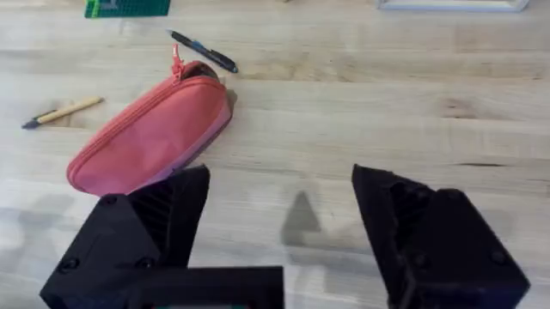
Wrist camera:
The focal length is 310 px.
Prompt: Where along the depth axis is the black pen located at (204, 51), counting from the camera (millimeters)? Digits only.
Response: 483

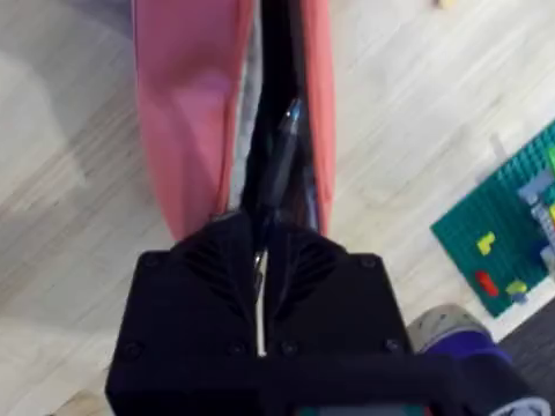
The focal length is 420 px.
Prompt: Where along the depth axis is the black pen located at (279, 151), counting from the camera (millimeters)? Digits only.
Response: 191

